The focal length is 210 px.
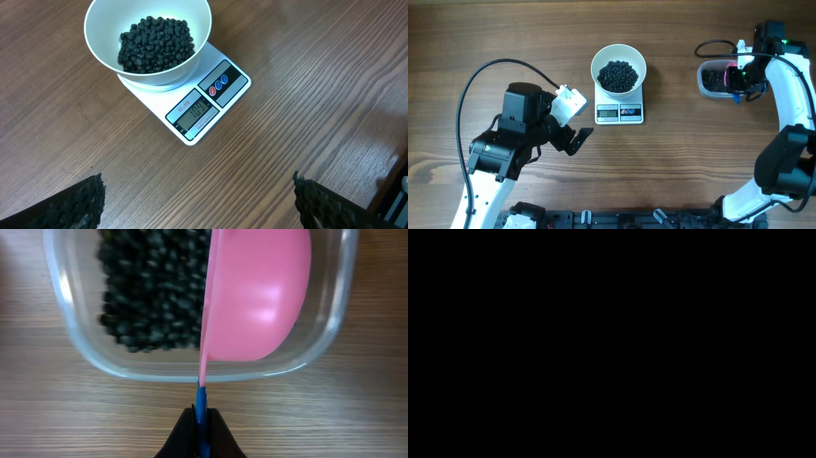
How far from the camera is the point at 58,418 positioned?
0.762ft

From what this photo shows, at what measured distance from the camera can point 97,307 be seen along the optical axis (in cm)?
13.4

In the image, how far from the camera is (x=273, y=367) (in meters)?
0.128

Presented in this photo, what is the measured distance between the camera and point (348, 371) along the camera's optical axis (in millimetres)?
206

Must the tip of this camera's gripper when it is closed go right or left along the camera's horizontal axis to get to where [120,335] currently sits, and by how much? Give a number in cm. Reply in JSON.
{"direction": "left", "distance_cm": 5.5}

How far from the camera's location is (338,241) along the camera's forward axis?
0.345 feet

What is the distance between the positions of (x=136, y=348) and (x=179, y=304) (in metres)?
0.044

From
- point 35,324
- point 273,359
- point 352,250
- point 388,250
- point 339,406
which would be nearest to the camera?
point 352,250

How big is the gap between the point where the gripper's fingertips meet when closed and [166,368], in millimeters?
48

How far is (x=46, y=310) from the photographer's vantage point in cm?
19.3

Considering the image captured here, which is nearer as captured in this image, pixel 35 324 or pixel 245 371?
pixel 245 371

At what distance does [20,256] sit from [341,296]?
0.812 ft

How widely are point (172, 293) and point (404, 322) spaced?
212 mm

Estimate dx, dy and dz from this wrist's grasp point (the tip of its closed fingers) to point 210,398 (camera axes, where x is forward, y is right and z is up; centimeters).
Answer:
(12.4, 0.9, -2.5)

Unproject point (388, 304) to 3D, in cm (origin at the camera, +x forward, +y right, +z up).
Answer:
(18.4, 16.8, 3.6)

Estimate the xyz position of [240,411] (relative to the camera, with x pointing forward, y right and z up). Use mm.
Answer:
(223, 41, -74)

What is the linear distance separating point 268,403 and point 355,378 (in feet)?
0.296

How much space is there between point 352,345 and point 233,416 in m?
0.139

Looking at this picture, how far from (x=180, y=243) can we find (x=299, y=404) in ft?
0.638

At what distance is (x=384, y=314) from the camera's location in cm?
18.7

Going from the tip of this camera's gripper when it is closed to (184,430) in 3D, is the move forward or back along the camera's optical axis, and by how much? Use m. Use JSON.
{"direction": "back", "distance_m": 0.025}

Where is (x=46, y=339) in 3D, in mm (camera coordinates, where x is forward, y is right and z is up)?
(202, -153, 4)

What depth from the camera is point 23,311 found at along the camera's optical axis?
194mm

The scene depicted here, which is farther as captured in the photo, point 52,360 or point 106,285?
point 52,360

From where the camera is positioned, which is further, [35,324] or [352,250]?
[35,324]

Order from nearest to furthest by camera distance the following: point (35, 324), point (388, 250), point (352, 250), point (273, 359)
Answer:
point (352, 250)
point (273, 359)
point (388, 250)
point (35, 324)

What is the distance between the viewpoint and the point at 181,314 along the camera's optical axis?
0.486 feet
